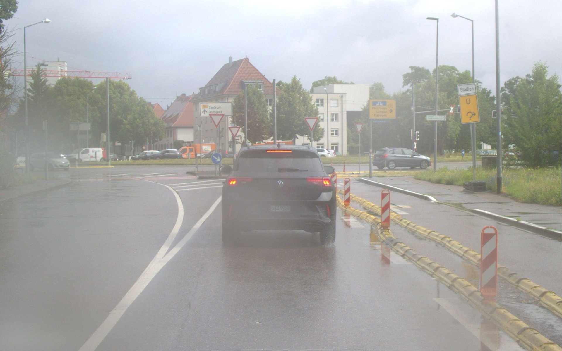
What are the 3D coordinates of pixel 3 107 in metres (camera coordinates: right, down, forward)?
(-12.91, -3.01, 47.03)

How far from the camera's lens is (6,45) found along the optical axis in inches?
1890

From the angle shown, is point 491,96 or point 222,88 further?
point 222,88

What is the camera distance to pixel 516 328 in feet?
27.2

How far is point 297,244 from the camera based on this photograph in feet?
48.6

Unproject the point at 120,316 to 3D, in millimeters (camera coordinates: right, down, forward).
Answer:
(-1451, 1316, 9179)

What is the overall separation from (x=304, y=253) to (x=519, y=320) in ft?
19.7

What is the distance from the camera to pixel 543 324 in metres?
8.70

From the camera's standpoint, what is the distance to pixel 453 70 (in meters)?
32.6

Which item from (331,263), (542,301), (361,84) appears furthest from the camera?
(361,84)

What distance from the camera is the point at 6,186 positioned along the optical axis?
39.2 metres

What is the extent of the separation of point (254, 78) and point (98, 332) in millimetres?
48365

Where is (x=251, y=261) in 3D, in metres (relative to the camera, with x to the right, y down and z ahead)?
(-0.41, 1.30, 14.66)

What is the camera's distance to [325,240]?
14767 mm

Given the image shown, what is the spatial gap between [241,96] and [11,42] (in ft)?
44.3

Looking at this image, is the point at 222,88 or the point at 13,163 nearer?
the point at 13,163

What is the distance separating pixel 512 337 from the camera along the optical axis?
876 centimetres

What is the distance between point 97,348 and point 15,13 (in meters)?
47.6

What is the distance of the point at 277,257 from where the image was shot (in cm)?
1457

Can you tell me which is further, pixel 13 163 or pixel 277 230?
pixel 13 163

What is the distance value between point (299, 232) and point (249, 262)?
85 cm

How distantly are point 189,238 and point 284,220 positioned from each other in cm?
282

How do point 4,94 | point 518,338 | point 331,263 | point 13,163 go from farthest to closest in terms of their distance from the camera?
point 4,94, point 13,163, point 331,263, point 518,338
